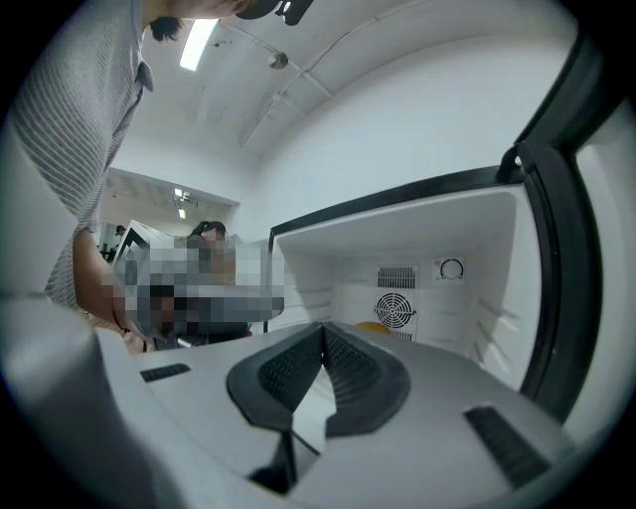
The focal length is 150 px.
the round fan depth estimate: 313 millimeters
